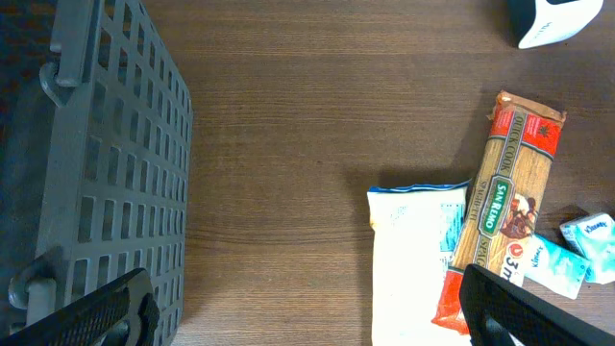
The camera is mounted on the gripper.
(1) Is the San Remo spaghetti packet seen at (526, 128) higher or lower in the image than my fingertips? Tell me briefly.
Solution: The San Remo spaghetti packet seen at (526, 128) is higher in the image.
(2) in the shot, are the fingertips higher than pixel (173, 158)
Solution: No.
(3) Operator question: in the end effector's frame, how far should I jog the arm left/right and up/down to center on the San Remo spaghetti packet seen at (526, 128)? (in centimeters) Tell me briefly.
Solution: Move 28.0 cm right and 5.1 cm down.
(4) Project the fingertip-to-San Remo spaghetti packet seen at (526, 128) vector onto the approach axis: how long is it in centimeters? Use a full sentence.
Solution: The remaining forward travel before the fingers are even with the San Remo spaghetti packet seen at (526, 128) is 31.4 cm.
